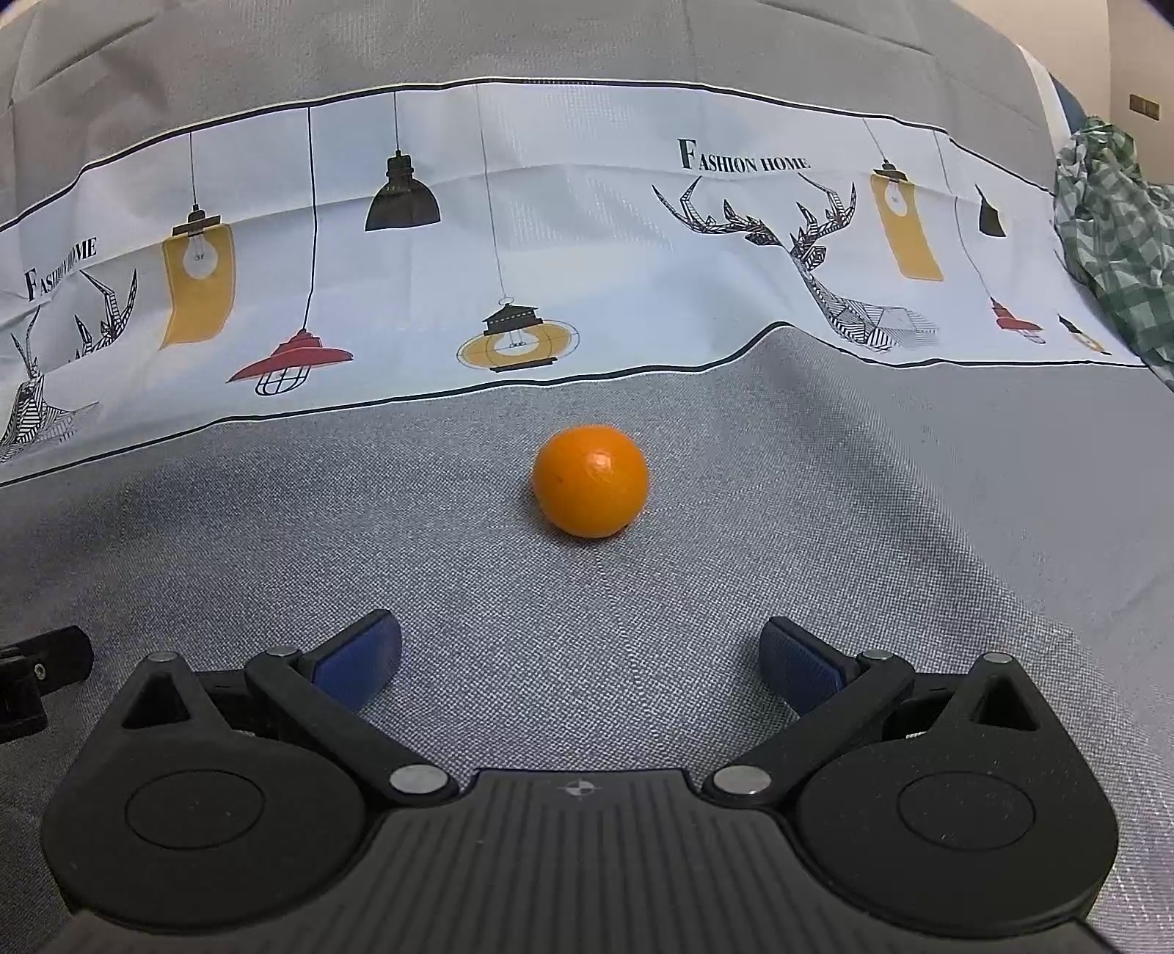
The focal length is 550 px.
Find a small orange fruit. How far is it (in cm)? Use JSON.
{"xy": [592, 483], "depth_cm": 17.4}
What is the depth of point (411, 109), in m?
0.337
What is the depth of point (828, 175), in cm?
40.4
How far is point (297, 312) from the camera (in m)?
0.329
